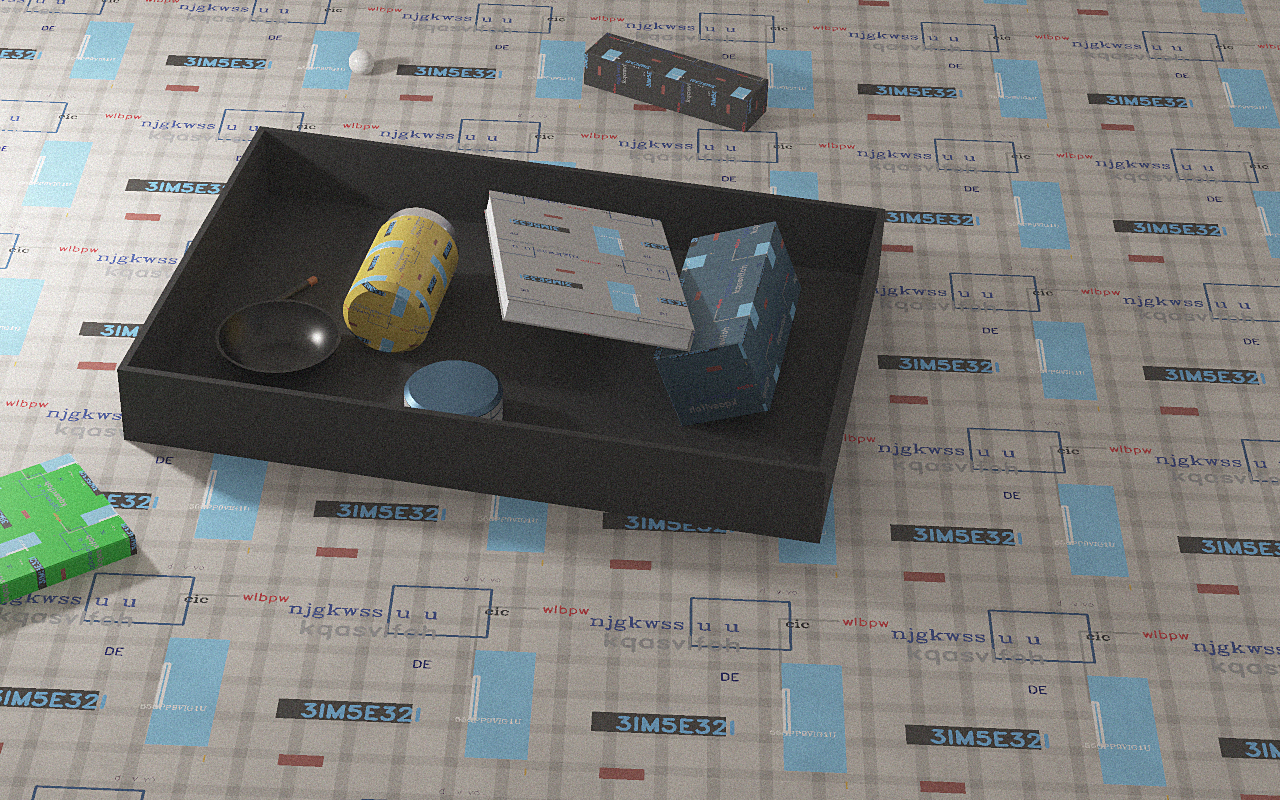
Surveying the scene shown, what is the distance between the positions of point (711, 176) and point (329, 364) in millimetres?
480

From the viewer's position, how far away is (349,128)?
276.0 cm

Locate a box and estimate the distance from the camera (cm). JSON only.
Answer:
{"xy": [732, 325], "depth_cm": 234.4}

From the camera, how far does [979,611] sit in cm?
220.7

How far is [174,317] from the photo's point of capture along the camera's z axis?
2.42m

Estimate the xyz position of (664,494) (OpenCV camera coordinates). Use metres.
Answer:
(0.020, 0.078, 2.269)

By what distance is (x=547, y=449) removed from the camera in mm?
2264

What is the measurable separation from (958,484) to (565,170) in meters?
0.50

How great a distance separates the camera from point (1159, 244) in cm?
264.1

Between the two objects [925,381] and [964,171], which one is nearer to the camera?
[925,381]

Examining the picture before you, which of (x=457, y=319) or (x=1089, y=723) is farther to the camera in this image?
(x=457, y=319)

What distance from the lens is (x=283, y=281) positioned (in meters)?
2.54

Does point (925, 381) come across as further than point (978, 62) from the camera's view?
No

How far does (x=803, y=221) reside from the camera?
2555 millimetres

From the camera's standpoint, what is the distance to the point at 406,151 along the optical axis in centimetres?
259.3

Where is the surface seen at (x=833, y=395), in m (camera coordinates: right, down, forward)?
(0.171, -0.004, 2.426)

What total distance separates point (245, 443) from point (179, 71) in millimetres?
653

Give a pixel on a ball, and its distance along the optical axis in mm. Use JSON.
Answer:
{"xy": [361, 61], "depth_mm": 2826}

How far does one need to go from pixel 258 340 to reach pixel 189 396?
0.16 metres
